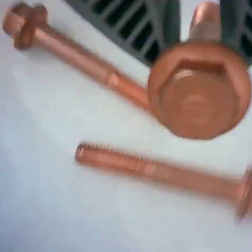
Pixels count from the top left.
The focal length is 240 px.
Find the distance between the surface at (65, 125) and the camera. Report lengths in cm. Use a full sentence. The distance between the lens and the surface at (65, 125) is 23.2 centimeters.
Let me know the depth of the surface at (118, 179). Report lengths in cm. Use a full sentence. The camera sees the surface at (118, 179) at a depth of 24.1 centimeters.
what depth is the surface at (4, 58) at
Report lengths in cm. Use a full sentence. In this image, the depth of the surface at (4, 58) is roughly 22.1 centimeters.
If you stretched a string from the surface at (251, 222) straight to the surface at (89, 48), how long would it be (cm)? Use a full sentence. The actual distance between the surface at (251, 222) and the surface at (89, 48) is close to 22.5 centimeters.
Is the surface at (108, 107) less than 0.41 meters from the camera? Yes
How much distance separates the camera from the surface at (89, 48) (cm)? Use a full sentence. From where the picture was taken, the surface at (89, 48) is about 20.7 centimeters away.
